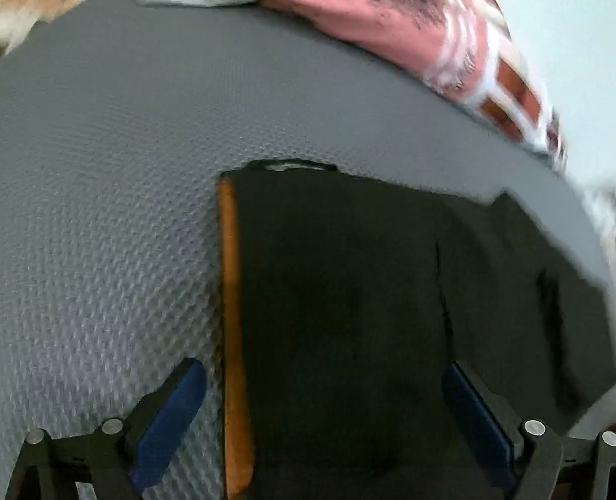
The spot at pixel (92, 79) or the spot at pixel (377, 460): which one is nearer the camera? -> It looks like the spot at pixel (377, 460) is nearer.
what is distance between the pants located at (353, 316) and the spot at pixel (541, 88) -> Around 23.8 inches.
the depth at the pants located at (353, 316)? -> The depth is 5.3 inches.
